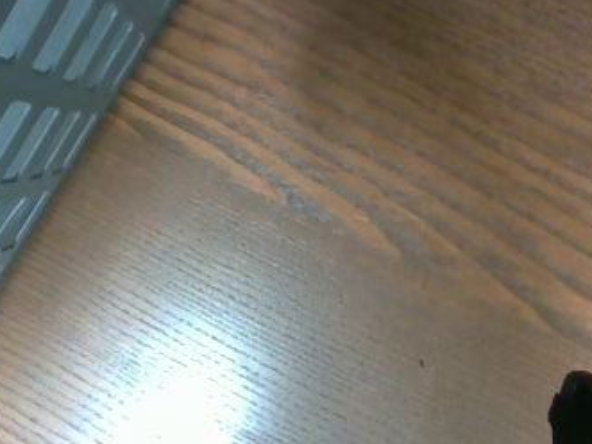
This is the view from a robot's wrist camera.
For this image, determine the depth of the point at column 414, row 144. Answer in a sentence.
Seen from the camera, the point at column 414, row 144 lies at a depth of 27.1 centimeters.
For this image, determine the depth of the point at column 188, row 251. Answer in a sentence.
Seen from the camera, the point at column 188, row 251 lies at a depth of 27.8 centimeters.
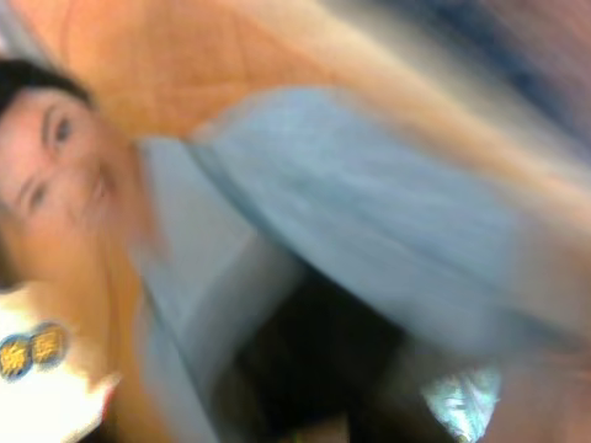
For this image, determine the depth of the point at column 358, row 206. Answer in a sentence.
Seen from the camera, the point at column 358, row 206 lies at a depth of 19.2 centimeters.
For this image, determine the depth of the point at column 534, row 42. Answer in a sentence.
Seen from the camera, the point at column 534, row 42 lies at a depth of 20.9 centimeters.
